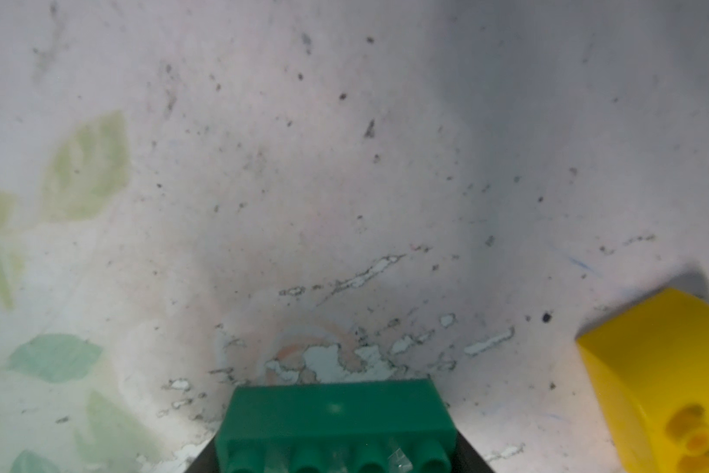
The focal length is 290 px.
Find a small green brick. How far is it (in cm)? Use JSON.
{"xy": [353, 443], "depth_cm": 7.5}
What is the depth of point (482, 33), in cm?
7.1
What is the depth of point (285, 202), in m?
0.08
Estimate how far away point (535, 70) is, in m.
0.07
